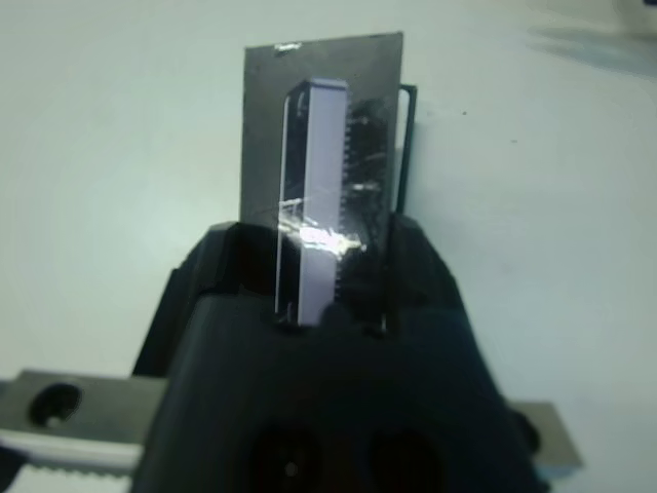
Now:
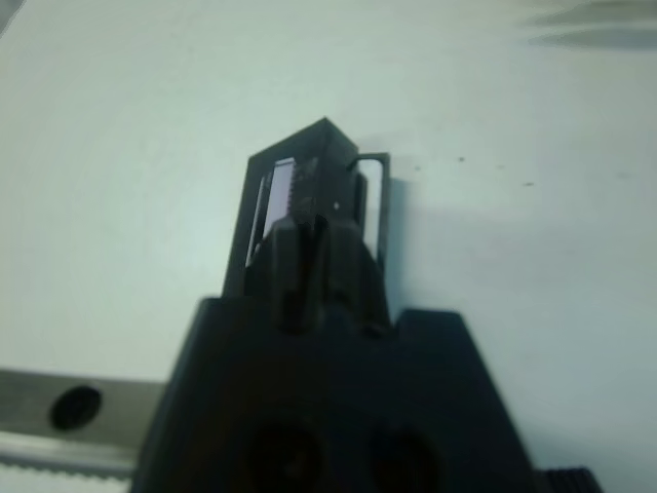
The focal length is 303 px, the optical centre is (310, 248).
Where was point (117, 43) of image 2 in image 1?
out of view
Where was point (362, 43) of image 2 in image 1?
[392, 22]
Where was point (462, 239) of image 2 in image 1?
[462, 185]
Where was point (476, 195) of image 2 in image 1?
[475, 154]
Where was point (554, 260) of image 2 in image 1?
[527, 206]
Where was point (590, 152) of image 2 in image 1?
[557, 136]
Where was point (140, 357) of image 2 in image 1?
[162, 258]
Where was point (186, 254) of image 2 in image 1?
[215, 171]
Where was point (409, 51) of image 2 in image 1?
[430, 37]
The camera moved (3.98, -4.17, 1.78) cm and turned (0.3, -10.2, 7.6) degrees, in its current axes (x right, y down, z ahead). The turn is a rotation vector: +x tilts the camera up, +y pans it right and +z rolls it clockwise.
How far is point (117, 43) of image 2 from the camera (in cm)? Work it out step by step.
Match in image 1: out of view, so can't triangulate
Estimated depth ~ 25.7 cm
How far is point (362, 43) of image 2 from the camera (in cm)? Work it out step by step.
Match in image 1: (392, 22)
Lens distortion: small
Corrected for the turn = (392, 22) rotated by (-0.3, 10.2, -7.6) degrees = (420, -2)
Shift in x = 420 - 362 = 58 px
Pixels from centre = 420 - 310 = 110 px
Depth = (focal length * move right - pixels from centre * move ahead) / shift = (303 * 3.98 - 110 * 1.78) / 58 = (1205.94 - 195.8) / 58 = 1010.14 / 58 = 17.4 cm
